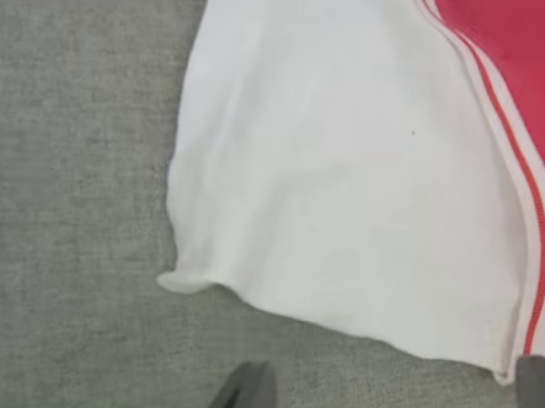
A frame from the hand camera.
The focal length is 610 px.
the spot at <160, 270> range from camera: 17 centimetres.
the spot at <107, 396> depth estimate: 16 centimetres.
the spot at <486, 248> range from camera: 18 centimetres.
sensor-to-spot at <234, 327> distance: 17 centimetres.
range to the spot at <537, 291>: 17 centimetres.
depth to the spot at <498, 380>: 18 centimetres.
